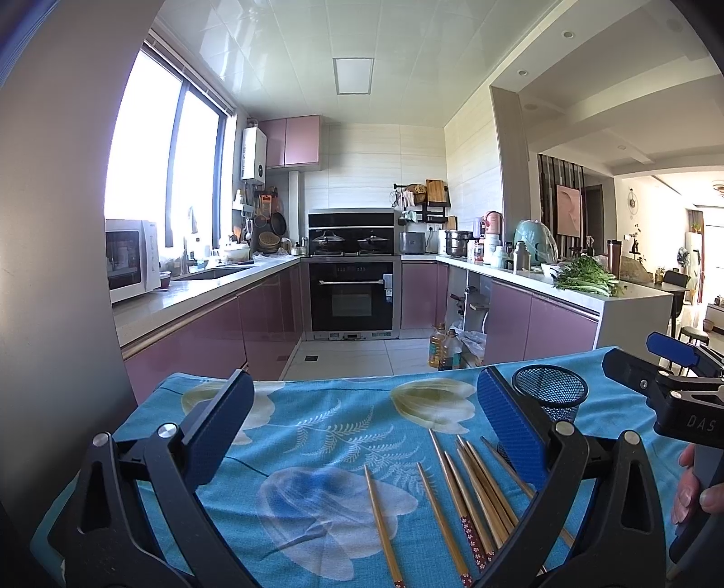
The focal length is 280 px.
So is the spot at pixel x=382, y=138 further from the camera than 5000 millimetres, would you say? no
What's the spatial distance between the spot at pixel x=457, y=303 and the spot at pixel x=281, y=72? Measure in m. roughly 2.226 metres
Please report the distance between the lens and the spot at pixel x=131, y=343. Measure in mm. roughly 432 millimetres
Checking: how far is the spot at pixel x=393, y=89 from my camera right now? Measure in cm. roughly 189.2 centimetres
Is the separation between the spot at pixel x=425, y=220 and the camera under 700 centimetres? yes
